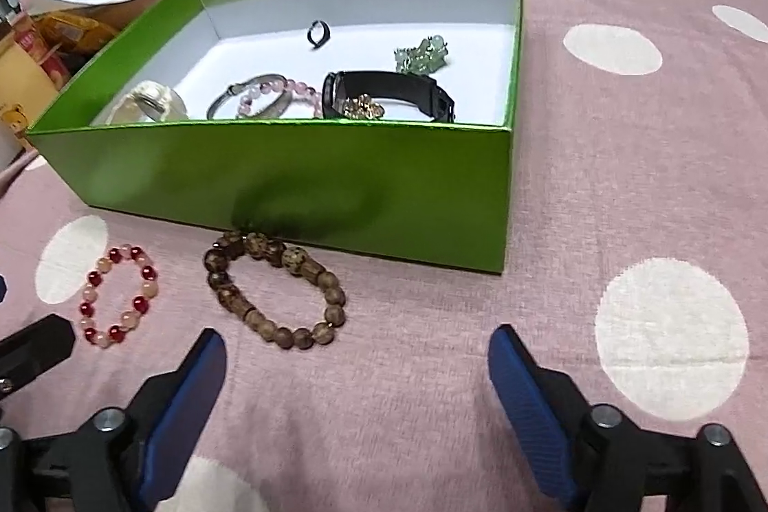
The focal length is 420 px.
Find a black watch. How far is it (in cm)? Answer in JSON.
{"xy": [352, 93], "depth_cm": 23.2}
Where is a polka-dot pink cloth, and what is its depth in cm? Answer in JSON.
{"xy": [711, 251], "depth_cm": 13.8}
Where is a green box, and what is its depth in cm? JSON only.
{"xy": [425, 192], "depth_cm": 13.3}
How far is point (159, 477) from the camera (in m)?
0.06
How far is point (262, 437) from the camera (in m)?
0.14
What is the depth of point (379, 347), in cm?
15.5
